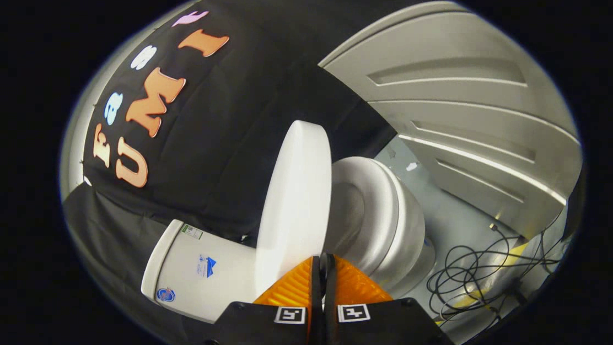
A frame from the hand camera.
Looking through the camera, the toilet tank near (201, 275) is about 35.1cm away.
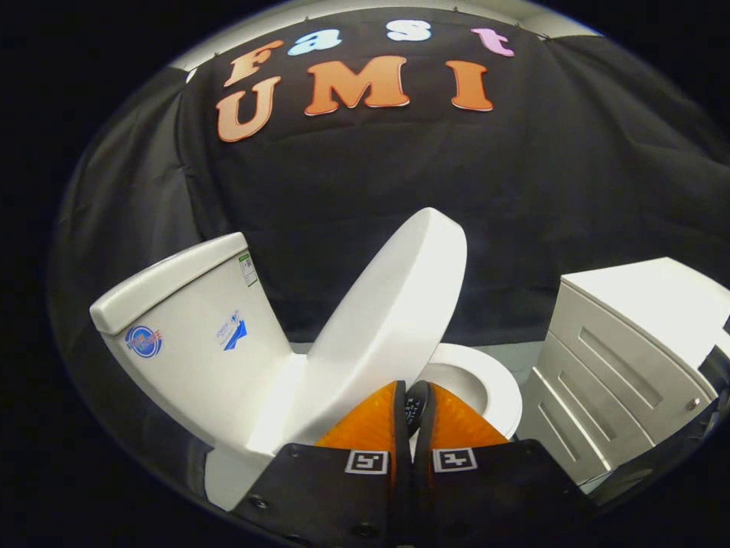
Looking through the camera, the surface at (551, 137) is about 71.5cm away.
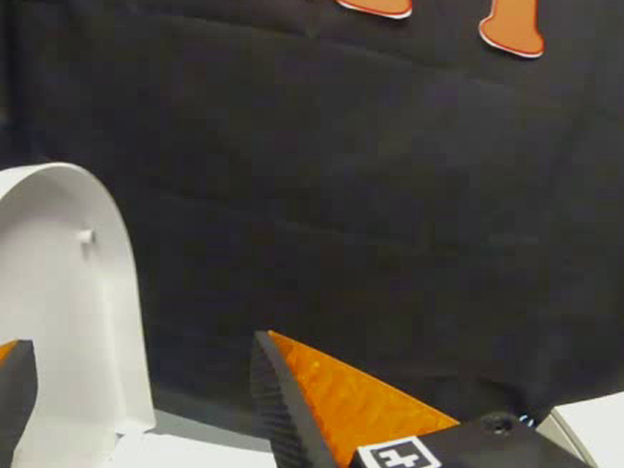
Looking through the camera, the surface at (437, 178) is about 111.0cm away.
